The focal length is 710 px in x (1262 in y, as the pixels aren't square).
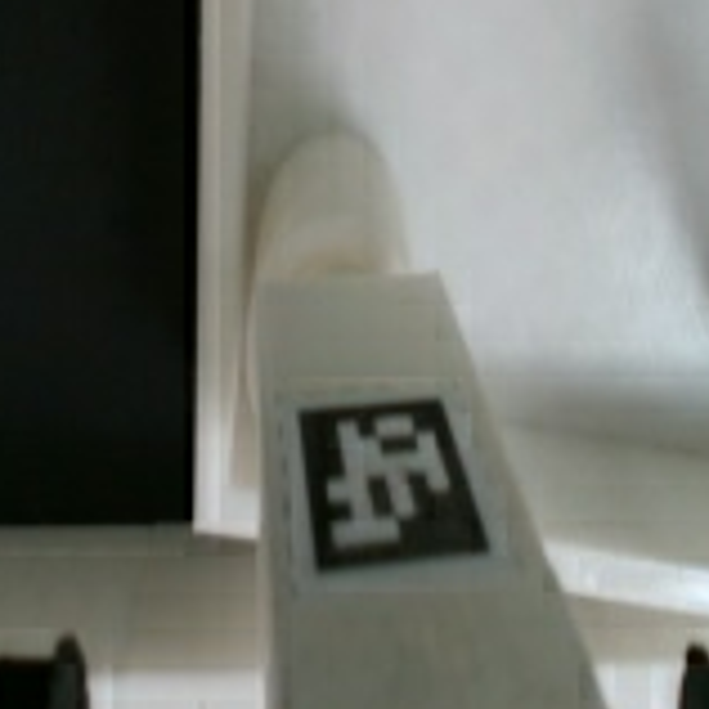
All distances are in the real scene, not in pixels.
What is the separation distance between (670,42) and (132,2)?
0.365 ft

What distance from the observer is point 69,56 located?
0.147 m

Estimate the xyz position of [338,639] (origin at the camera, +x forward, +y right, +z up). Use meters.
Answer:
(0.074, -0.002, -0.017)

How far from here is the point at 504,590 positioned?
0.260 ft

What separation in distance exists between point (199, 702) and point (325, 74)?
0.082 metres

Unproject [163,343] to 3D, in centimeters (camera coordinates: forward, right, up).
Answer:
(16.6, -4.5, 0.1)

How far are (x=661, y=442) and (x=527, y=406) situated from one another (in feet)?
0.112

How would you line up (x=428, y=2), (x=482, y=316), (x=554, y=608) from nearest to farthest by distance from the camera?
(x=554, y=608) → (x=428, y=2) → (x=482, y=316)

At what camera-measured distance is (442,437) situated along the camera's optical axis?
94mm

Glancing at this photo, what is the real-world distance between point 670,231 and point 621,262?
11 mm

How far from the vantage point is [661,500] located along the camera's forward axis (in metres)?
0.169

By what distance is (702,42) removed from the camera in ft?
0.490

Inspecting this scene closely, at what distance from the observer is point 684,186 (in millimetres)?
158

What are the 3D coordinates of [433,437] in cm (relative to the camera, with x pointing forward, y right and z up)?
(9.4, 1.0, -0.6)

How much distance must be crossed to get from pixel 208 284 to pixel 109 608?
2.34 inches

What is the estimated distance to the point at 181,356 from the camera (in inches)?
6.59

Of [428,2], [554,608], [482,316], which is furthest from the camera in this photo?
[482,316]

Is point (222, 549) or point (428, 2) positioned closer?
point (428, 2)

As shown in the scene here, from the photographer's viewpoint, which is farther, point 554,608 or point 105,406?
point 105,406

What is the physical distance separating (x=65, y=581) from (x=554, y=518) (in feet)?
0.378

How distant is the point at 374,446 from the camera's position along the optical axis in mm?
92

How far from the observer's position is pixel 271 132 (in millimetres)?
150

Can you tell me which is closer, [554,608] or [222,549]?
[554,608]
